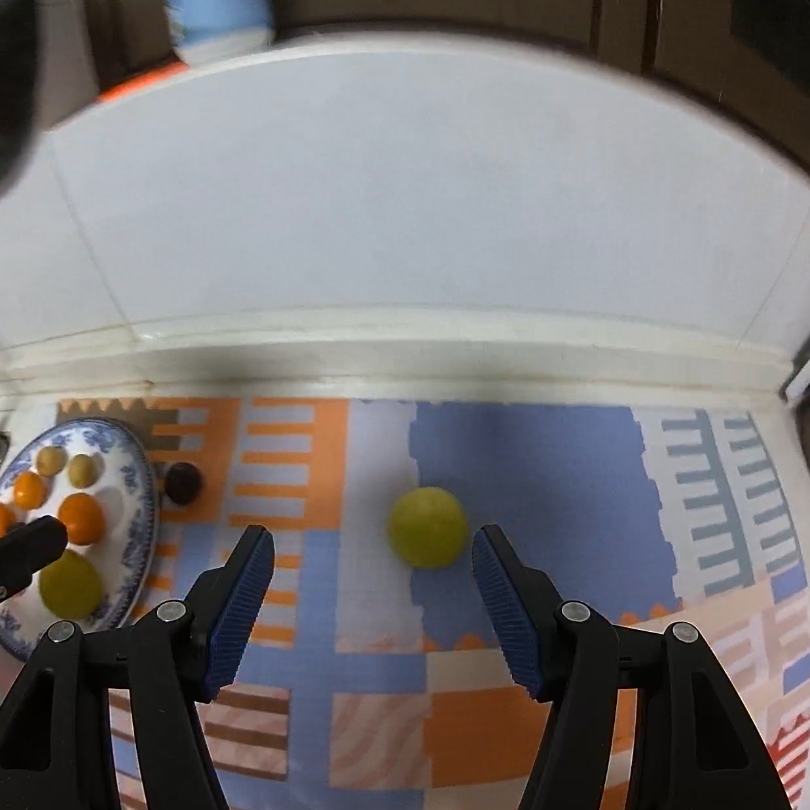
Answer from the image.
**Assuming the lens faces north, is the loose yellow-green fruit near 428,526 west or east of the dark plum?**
east

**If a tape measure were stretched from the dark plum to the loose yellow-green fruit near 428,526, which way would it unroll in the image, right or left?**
right

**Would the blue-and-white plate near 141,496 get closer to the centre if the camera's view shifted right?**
no

